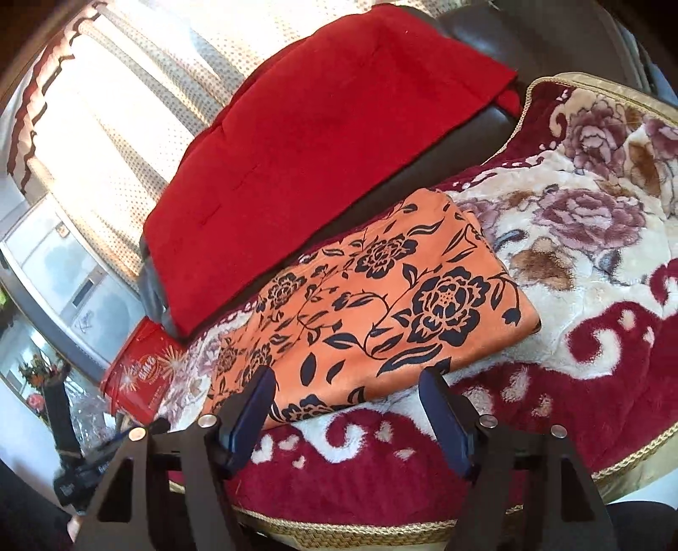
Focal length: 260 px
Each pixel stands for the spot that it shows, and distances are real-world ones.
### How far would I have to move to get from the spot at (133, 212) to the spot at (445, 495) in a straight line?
146.5 centimetres.

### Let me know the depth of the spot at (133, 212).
93.0 centimetres.

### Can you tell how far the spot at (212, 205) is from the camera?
65.3 centimetres.

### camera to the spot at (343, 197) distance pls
50.9 centimetres.

